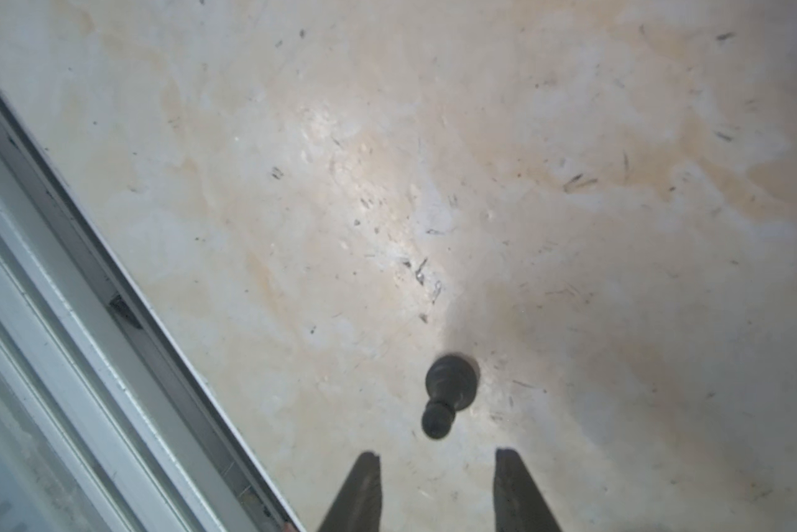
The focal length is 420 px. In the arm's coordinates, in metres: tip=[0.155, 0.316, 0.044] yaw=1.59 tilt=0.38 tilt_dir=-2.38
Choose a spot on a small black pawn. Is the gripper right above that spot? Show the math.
Small black pawn: pixel (452, 380)
Spot straight below the gripper: (458, 409)
Offset right in the picture ≈ -0.003 m
Offset up in the picture ≈ 0.003 m
Picture right, in the arm's axes = (cos(yaw), sin(yaw)) = (cos(1.59), sin(1.59)) = (-0.019, 1.000)
Picture up, in the arm's axes = (-sin(yaw), cos(yaw)) = (-1.000, -0.019)
Move = offset right × picture right + offset up × picture up = -0.003 × (-0.019, 1.000) + 0.003 × (-1.000, -0.019) = (-0.003, -0.003) m
Target = tip + move = (0.155, 0.316) + (-0.003, -0.003) = (0.152, 0.313) m
Distance to move = √((-0.003)² + (-0.003)²) = 0.004 m
Lined up (within 0.02 m)? 0.004 < 0.02, so yes
